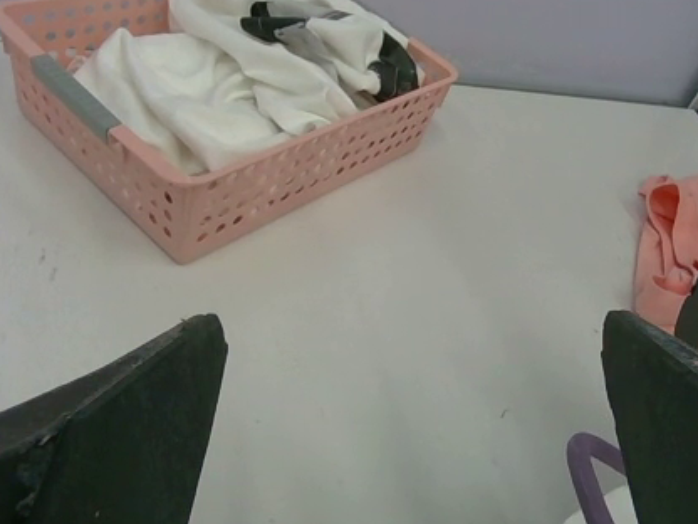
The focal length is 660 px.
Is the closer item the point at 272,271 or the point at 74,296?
the point at 74,296

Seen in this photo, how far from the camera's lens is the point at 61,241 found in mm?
437

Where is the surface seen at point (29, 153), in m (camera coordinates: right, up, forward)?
(-0.224, 0.077, 0.483)

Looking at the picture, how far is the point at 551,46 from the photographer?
2.483 ft

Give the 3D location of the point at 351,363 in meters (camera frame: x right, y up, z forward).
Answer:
(0.003, -0.065, 0.425)

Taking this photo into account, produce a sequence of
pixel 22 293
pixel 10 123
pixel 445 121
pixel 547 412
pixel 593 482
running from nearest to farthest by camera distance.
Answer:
pixel 593 482
pixel 22 293
pixel 547 412
pixel 10 123
pixel 445 121

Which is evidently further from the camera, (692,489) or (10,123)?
(10,123)

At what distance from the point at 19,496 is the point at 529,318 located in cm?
45.0

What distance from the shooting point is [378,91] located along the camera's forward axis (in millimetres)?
529

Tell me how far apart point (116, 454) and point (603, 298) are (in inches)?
19.46

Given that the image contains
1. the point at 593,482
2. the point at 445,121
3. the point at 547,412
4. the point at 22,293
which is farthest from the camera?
the point at 445,121

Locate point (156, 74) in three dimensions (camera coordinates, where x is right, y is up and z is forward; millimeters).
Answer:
(-136, 134, 481)

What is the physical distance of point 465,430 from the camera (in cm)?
41.0

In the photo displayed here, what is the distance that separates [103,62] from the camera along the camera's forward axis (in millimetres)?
471

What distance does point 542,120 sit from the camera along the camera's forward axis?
0.708m

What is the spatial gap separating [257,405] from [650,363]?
0.997 feet

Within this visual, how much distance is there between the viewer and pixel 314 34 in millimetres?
501

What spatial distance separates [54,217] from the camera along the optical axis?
1.473 ft

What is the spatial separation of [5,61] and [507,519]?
0.508m

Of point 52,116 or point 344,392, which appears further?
point 52,116

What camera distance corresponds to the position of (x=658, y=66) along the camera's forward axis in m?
0.824

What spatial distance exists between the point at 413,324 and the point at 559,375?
0.367 ft

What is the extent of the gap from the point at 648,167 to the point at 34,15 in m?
0.603
